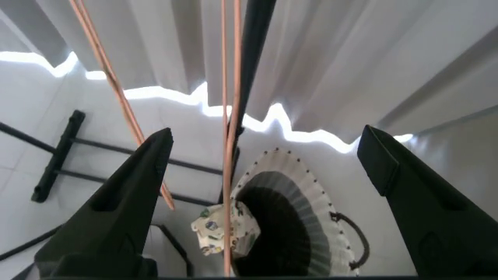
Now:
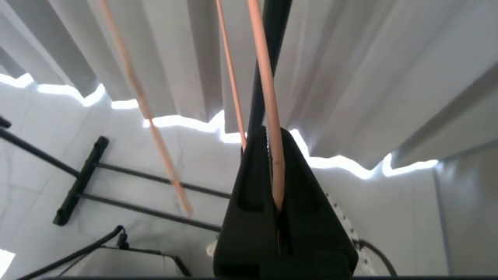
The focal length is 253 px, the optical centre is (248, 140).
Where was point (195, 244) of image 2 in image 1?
[180, 216]
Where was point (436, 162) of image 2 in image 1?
[410, 136]
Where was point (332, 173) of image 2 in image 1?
[313, 147]
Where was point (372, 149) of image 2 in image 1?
[353, 123]
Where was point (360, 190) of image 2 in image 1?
[340, 163]
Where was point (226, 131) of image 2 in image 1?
[209, 104]
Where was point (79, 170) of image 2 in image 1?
[55, 146]
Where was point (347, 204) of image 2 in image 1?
[325, 179]
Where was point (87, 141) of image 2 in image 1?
[61, 115]
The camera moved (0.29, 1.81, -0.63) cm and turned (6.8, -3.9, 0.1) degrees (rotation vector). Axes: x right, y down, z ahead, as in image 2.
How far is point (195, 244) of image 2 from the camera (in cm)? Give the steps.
Same point in image 1: (180, 216)
Lens distortion: small
Corrected for the turn = (180, 216) rotated by (-6.8, 3.9, -0.1) degrees = (196, 249)
Disparity in y = 249 - 244 = 5 px, too small to triangulate
Estimated depth ≈ 100.8 cm
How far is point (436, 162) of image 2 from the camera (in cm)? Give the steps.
Same point in image 1: (410, 136)
Lens distortion: small
Corrected for the turn = (410, 136) rotated by (-6.8, 3.9, -0.1) degrees = (436, 166)
Disparity in y = 166 - 162 = 4 px, too small to triangulate
Estimated depth ≈ 119.6 cm
